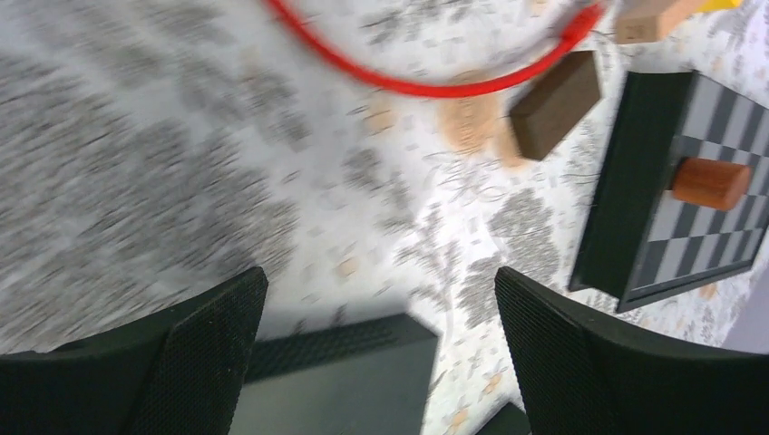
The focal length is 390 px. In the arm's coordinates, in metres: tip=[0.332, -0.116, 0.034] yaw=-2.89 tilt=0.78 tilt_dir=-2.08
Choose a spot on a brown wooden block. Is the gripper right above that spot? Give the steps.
Brown wooden block: at (711, 181)
Going straight down, the gripper lands at: (346, 247)
Error right in the picture ≈ 0.222 m
Error up in the picture ≈ 0.012 m
Picture right, in the arm's axes = (cos(yaw), sin(yaw)) = (cos(-2.89), sin(-2.89)) = (-0.969, -0.249)
Picture up, in the arm's axes = (-sin(yaw), cos(yaw)) = (0.249, -0.969)
Move = error right × picture right + error up × picture up = 0.222 × (-0.969, -0.249) + 0.012 × (0.249, -0.969) = (-0.212, -0.067) m
Goal = tip + move = (0.332, -0.116) + (-0.212, -0.067) = (0.120, -0.183) m
Distance to move = √((-0.212)² + (-0.067)²) = 0.222 m
Lined up (within 0.02 m)? 0.222 ≥ 0.02, so no
